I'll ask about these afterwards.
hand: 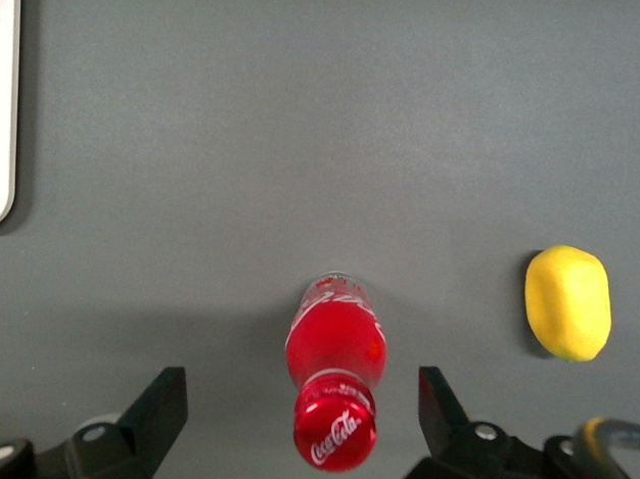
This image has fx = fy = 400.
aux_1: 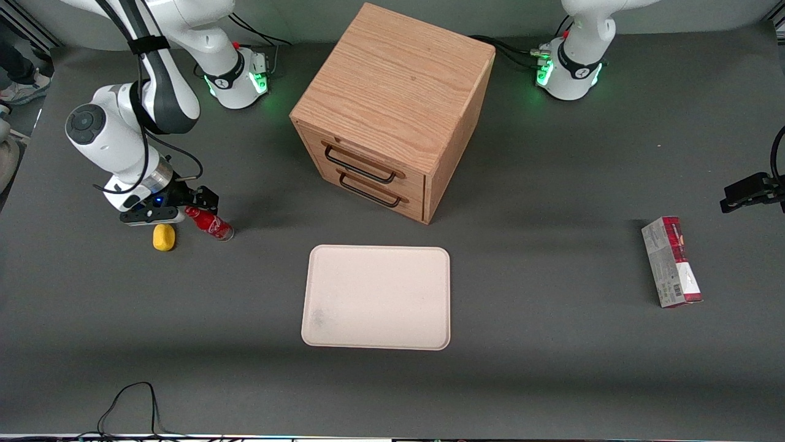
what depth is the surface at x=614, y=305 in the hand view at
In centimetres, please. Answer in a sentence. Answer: I'd say 29.8 cm.
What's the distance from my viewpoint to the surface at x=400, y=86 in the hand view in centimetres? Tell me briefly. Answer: Looks like 29.4 cm.
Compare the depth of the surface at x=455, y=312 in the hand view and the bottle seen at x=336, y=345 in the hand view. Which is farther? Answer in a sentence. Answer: The surface at x=455, y=312 in the hand view is the farther one.
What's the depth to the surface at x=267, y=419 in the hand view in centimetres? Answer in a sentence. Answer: That's 30.7 cm.
